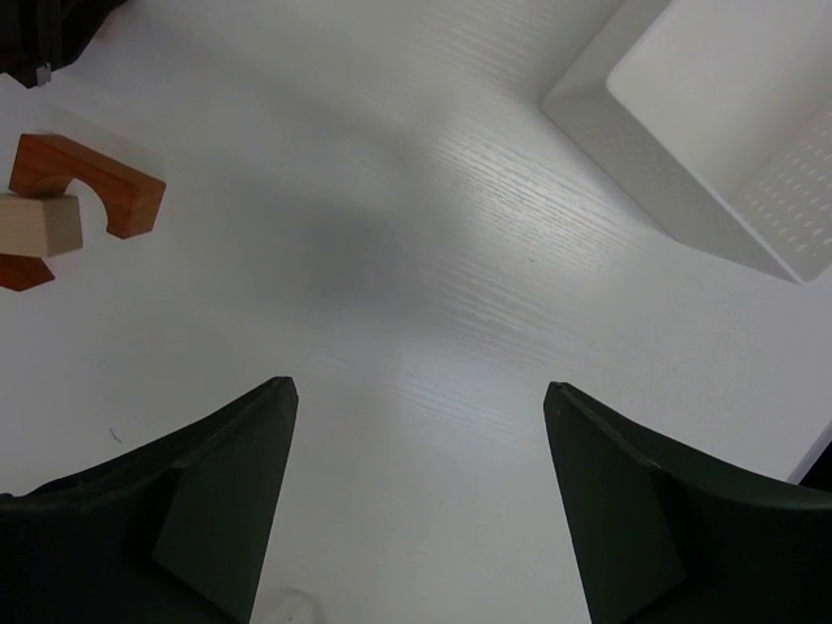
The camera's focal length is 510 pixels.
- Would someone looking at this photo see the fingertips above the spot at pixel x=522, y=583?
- Yes.
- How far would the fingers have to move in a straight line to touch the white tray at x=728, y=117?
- ~248 mm.
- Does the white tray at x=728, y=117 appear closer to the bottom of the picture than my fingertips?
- No.
